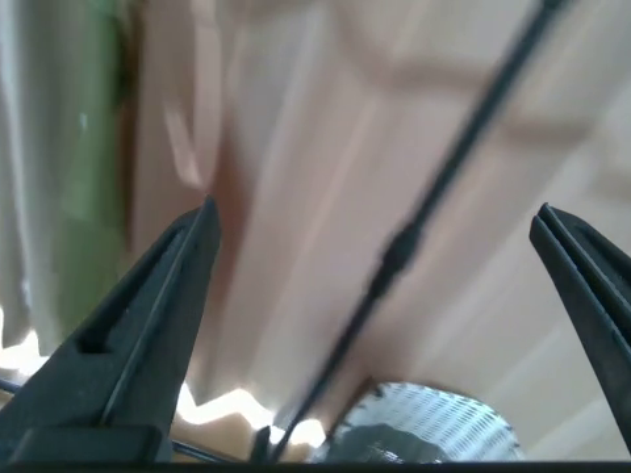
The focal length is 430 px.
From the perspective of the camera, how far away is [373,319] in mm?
815

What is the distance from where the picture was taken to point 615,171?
0.580 m

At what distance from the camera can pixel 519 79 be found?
1.679ft

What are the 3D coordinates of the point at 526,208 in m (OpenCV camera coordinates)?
(0.326, -0.044, 0.635)

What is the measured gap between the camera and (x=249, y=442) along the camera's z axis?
3.370 ft

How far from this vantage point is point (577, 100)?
52.4cm

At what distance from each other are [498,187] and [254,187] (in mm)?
378

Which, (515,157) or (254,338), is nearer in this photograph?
(515,157)

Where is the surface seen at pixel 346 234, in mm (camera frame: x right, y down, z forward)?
(52, -3, 713)

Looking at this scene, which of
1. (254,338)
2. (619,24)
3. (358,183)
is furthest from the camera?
(254,338)

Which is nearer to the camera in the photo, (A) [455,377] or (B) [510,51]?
(B) [510,51]

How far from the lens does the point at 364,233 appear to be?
703mm

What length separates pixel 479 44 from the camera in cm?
48.6

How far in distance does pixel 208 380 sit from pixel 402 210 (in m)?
0.701

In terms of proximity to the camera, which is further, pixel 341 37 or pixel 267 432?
pixel 267 432

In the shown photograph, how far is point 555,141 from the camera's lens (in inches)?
22.16

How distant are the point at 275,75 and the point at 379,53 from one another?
14.0cm

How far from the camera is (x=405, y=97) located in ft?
1.794

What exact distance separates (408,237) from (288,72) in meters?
0.311

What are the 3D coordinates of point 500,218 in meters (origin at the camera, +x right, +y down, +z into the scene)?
(0.292, -0.028, 0.652)

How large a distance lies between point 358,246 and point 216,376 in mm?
574

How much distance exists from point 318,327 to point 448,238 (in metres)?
0.332

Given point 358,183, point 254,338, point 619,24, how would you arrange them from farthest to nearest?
point 254,338 > point 358,183 > point 619,24
